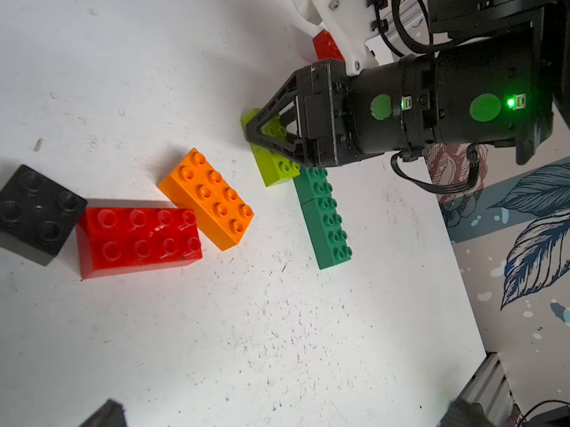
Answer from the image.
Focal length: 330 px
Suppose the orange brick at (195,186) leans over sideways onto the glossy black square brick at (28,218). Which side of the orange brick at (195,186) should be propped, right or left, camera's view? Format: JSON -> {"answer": "left"}
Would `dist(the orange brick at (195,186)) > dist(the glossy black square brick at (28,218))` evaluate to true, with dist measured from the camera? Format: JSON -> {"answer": "yes"}
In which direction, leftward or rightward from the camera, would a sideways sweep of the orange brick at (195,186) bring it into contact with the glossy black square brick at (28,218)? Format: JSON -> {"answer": "leftward"}
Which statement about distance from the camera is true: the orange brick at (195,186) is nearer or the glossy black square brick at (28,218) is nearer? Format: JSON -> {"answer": "the glossy black square brick is nearer"}
